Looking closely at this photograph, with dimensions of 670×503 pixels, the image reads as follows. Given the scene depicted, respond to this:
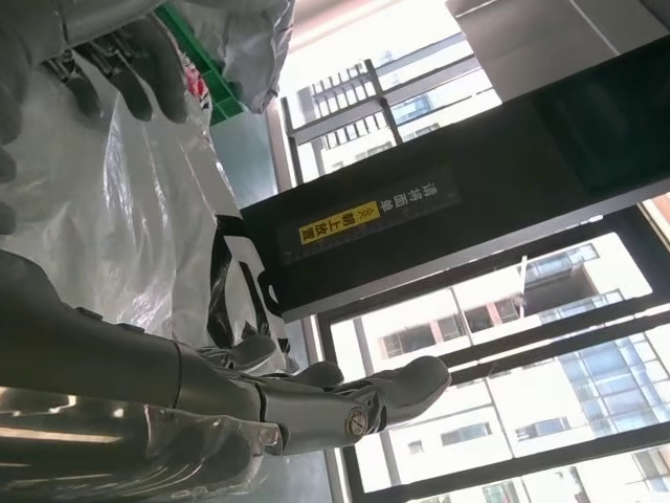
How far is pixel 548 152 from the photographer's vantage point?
0.452 meters

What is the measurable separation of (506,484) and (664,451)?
33.07 inches

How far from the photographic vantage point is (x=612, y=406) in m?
2.568

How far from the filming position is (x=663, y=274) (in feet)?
8.749

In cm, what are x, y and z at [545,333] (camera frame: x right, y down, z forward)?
(132.7, 51.9, 285.1)

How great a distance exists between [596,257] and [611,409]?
0.942 metres

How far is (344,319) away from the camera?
3.595m

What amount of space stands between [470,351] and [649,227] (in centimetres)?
133.4

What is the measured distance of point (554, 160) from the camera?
1.468 ft

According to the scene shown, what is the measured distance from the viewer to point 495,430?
2.781m

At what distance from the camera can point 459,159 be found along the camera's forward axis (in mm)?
480

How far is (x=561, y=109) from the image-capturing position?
1.519ft

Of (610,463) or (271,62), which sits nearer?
(271,62)

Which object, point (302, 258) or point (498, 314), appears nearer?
point (302, 258)

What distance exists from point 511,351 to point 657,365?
30.48 inches

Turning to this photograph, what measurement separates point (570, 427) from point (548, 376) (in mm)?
303

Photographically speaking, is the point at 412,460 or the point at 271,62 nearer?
the point at 271,62

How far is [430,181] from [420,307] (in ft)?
9.732

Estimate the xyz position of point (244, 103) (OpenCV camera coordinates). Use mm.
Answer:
(-120, -196, 597)

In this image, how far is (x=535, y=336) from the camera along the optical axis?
2.873 m

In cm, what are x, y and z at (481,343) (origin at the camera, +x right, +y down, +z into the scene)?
(98.2, 61.8, 304.6)
